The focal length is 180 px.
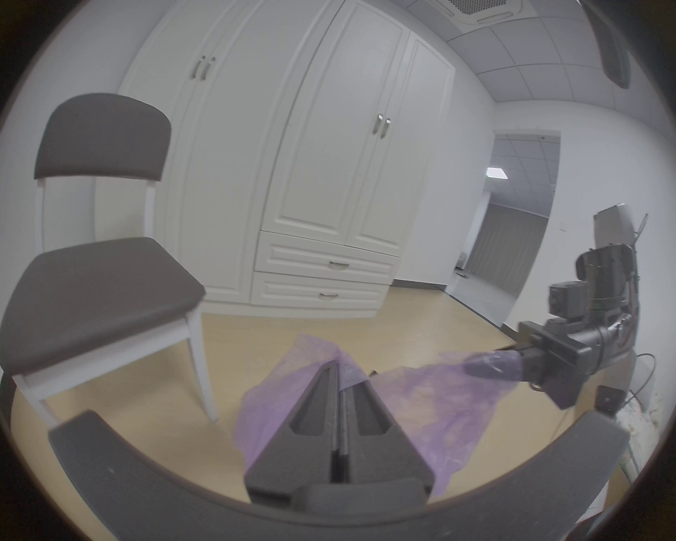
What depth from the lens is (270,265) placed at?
31.05 inches

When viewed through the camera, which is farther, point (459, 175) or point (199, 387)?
point (459, 175)

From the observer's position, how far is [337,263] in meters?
0.906

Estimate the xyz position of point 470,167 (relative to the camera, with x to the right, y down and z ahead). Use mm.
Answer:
(1582, -1238, 1679)

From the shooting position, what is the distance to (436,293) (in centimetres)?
220.3

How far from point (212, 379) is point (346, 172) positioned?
959 millimetres

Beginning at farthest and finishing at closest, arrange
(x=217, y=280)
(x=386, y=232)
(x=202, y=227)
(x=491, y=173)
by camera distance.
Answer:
(x=491, y=173) → (x=386, y=232) → (x=217, y=280) → (x=202, y=227)

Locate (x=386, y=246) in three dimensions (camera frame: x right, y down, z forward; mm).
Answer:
(269, -136, 984)

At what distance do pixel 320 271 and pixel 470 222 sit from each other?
2.268 metres

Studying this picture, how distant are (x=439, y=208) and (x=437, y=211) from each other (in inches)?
1.80

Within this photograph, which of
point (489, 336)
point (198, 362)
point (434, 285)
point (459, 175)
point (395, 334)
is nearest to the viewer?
point (198, 362)

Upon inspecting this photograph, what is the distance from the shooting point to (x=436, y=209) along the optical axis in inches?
68.20

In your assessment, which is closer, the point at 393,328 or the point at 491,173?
the point at 393,328

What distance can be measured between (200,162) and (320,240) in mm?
592

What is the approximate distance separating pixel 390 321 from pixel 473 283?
14.040ft

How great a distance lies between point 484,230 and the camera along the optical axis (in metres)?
4.713

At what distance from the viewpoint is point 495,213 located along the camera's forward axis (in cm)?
432.8

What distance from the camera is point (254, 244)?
0.726 m

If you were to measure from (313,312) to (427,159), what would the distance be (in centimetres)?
107.6

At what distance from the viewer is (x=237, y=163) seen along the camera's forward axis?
57.1cm

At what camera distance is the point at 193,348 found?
0.268 metres

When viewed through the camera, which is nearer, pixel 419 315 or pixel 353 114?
pixel 353 114

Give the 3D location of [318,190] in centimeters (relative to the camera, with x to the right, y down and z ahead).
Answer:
(-8.0, -34.4, 73.5)
